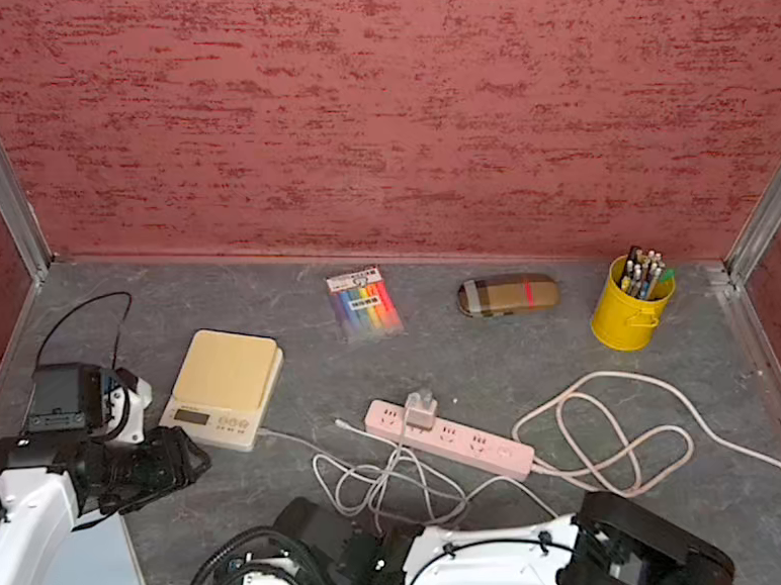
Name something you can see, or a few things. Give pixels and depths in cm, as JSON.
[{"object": "brown plaid pencil case", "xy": [511, 291], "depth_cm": 117.7}, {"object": "pens in cup", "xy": [642, 273], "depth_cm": 99.2}, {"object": "yellow pen cup", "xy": [623, 321], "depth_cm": 107.1}, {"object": "rainbow highlighter pack", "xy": [365, 303], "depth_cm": 115.1}]
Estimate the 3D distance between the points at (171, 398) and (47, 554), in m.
0.49
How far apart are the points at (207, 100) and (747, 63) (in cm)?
73.7
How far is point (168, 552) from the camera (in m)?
0.91
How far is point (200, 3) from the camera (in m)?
0.92
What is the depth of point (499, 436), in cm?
99.9
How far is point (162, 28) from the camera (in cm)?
94.1
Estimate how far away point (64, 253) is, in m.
1.26
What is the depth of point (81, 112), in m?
1.04
